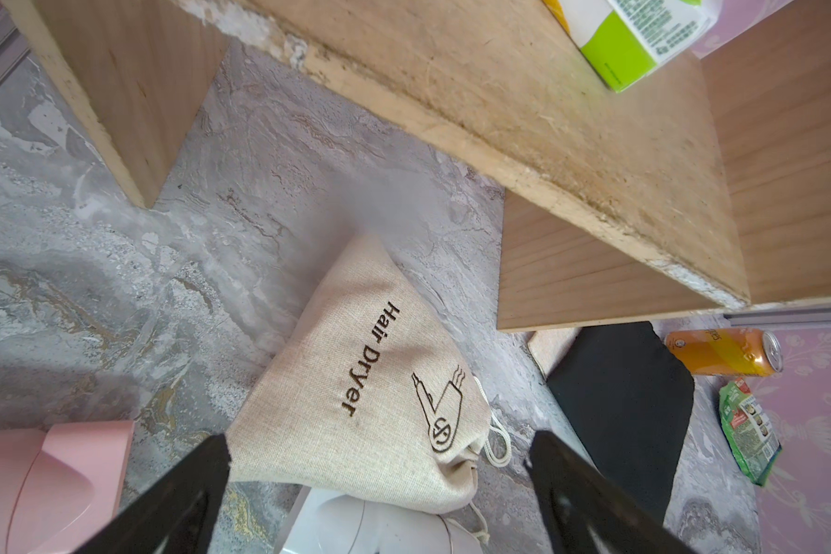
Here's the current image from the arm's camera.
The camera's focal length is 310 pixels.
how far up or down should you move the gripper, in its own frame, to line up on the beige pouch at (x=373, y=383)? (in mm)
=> down 79
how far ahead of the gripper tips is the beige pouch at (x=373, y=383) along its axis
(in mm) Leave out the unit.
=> 102
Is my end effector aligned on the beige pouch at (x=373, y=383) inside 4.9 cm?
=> No
